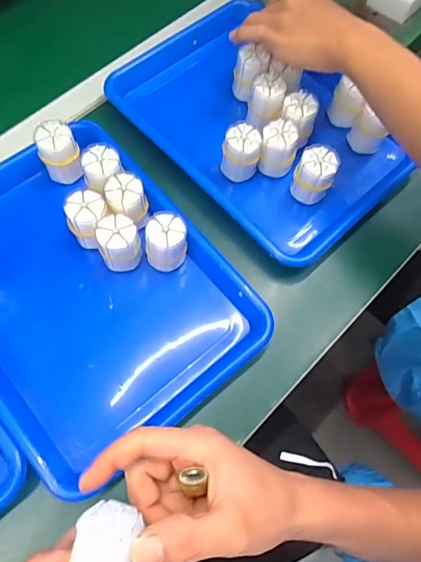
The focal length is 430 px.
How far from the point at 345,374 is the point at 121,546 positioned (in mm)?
972

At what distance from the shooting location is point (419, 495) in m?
0.327

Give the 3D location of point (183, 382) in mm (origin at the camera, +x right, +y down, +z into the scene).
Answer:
(-27, 101, 429)

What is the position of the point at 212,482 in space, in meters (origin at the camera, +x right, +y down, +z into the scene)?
(0.001, 0.124, 0.264)

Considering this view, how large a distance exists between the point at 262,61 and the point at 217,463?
432 millimetres

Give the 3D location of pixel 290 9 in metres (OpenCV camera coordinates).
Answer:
(0.081, -0.276, 0.439)

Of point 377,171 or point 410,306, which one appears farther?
point 410,306

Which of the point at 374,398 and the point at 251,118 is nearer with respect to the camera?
the point at 251,118

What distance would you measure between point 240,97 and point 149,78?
115mm

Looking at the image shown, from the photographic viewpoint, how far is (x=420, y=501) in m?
0.320

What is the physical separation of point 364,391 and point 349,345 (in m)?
0.125

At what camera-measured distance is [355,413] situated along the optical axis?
3.675 feet

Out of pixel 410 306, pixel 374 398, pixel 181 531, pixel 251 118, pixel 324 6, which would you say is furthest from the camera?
pixel 374 398

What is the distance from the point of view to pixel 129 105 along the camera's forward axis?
0.510 meters

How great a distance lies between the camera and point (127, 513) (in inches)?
10.15

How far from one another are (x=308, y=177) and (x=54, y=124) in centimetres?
26.7

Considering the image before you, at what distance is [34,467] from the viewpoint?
1.184ft

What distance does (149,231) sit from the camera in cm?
40.5

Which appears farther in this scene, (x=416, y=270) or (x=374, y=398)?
(x=374, y=398)

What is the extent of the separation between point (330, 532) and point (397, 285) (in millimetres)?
545

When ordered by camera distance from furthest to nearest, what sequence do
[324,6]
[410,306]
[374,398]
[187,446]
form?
[374,398] > [410,306] > [324,6] > [187,446]

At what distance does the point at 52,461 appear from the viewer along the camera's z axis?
37.2 centimetres

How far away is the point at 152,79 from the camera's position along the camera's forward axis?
530mm
